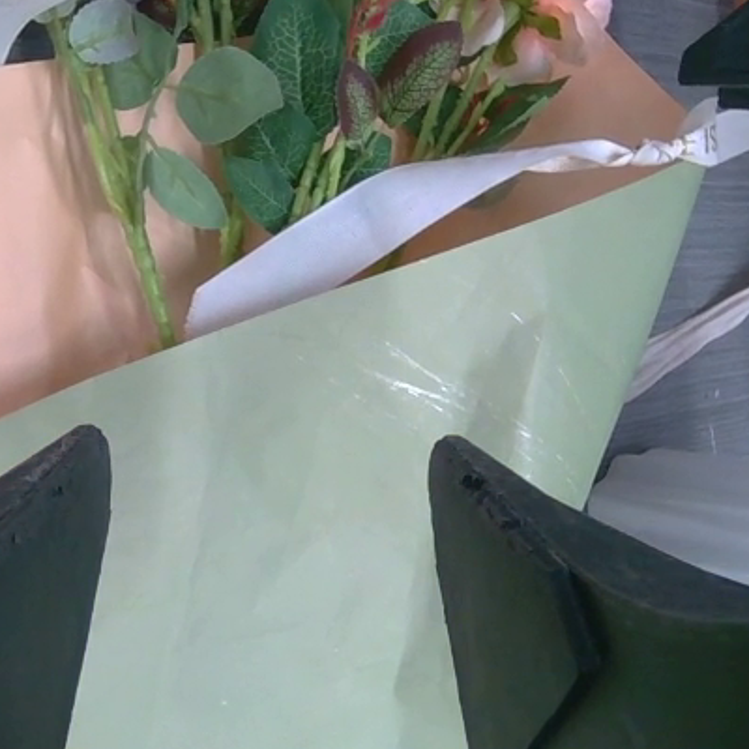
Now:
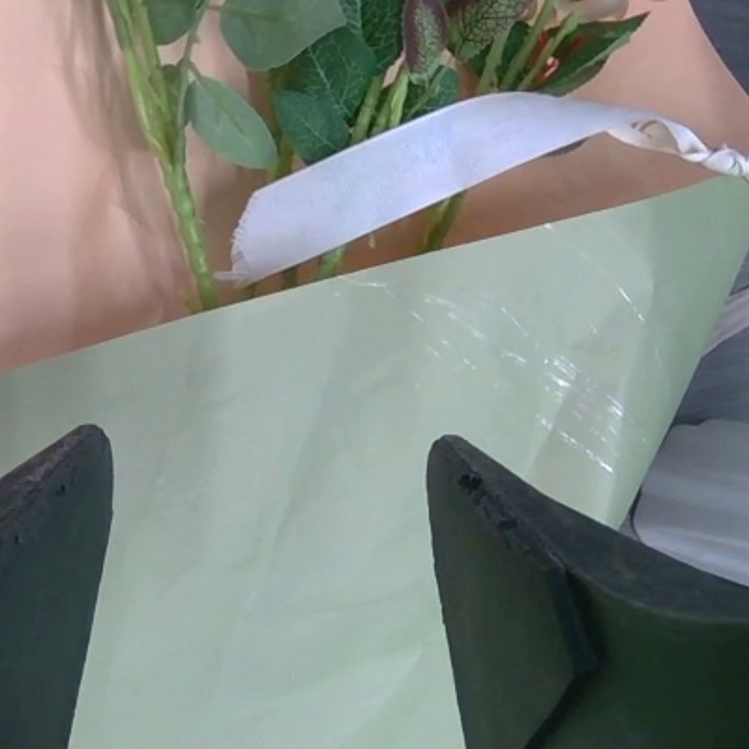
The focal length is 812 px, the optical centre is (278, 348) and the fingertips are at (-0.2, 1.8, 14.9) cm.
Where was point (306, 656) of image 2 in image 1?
[249, 681]
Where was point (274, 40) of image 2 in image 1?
[222, 117]
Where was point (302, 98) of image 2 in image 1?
[249, 163]
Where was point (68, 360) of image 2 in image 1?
[43, 405]
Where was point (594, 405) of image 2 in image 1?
[499, 428]
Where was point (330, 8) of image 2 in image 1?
[270, 92]
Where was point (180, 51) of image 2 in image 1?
[139, 124]
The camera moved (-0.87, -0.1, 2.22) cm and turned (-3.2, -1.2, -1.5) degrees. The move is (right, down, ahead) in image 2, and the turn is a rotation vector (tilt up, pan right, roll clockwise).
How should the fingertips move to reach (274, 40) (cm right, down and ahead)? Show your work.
Match in image 1: (222, 117)
Lens distortion: small
With the camera's turn undone = (222, 117) rotated by (3.2, 1.2, 1.5) degrees = (245, 66)
Parallax in x = 245 - 274 = -29 px
Pixels from centre = 245 - 278 = -33 px
Depth = (focal length × move right - pixels from centre × move ahead) / parallax = (812 × (-0.87) - (-33) × 2.22) / (-29) = (-706.44 - (-73.26)) / (-29) = -633.18 / (-29) = 21.8 cm
Right of the camera = (x - centre x) × depth / focal length = (274 - 278) × 21.8 / 812 = -0.1 cm
Down from the camera = (y - centre y) × depth / focal length = (40 - 348) × 21.8 / 812 = -8.3 cm
From the fingertips = (right, down, depth) - fingertips = (-0.1, -8.3, 21.8) - (-0.2, 1.8, 14.9) = (0.1, -10.1, 6.9) cm
Would closing now pinch that exact spot? no
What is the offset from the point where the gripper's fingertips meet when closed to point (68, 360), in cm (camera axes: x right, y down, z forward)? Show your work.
Match in image 1: (43, 405)
Lens distortion: small
With the camera's turn undone = (43, 405) rotated by (3.2, 1.2, 1.5) degrees = (61, 353)
Parallax in x = 61 - 68 = -7 px, too small to triangulate
Depth by eye ≈ 21.2 cm
Right of the camera = (x - centre x) × depth / focal length = (68 - 278) × 21.2 / 812 = -5.5 cm
Down from the camera = (y - centre y) × depth / focal length = (360 - 348) × 21.2 / 812 = 0.3 cm
From the fingertips = (right, down, depth) - fingertips = (-5.5, 0.3, 21.2) - (-0.2, 1.8, 14.9) = (-5.3, -1.5, 6.3) cm
Would closing now pinch that exact spot? no
